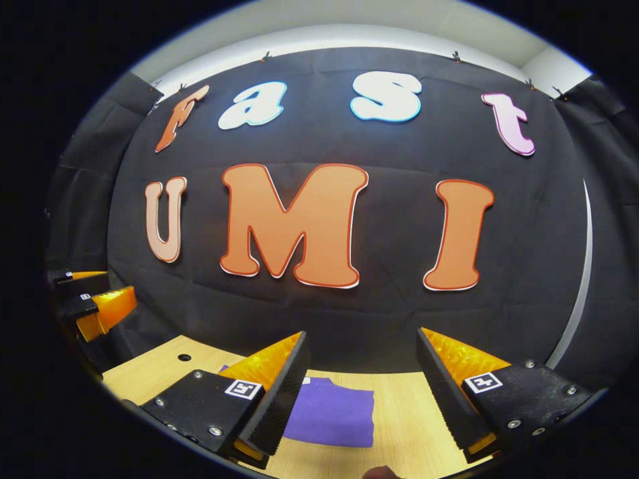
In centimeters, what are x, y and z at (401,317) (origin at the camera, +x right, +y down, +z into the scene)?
(20.0, 22.6, 48.1)

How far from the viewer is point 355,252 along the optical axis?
45.8 cm

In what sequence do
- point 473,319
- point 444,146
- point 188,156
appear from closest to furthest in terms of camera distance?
point 444,146 → point 473,319 → point 188,156

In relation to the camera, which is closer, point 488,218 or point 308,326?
point 488,218

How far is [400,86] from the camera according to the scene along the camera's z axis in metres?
0.385

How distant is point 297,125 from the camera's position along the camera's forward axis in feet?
1.455

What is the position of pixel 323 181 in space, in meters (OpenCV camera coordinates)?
(0.005, -0.140, 0.442)

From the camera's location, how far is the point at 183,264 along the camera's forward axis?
56.3 cm

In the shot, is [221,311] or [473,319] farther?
[221,311]

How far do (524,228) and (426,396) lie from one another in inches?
23.97

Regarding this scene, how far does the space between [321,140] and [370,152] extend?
0.113 metres

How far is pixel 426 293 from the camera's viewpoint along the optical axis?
1.492 feet

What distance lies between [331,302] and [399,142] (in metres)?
0.450

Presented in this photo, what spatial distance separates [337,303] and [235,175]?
0.430 meters

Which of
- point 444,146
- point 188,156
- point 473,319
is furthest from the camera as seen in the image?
point 188,156

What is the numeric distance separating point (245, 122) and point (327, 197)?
33.6 centimetres

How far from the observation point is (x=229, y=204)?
491 millimetres

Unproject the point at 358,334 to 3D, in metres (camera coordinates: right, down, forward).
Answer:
(0.096, 0.287, 0.514)

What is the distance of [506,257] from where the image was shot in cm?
39.9

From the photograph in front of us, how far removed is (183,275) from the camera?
57.4 cm

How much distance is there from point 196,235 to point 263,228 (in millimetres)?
226

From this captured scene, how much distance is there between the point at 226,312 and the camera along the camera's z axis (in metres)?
0.572

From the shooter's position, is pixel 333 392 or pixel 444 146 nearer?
pixel 444 146
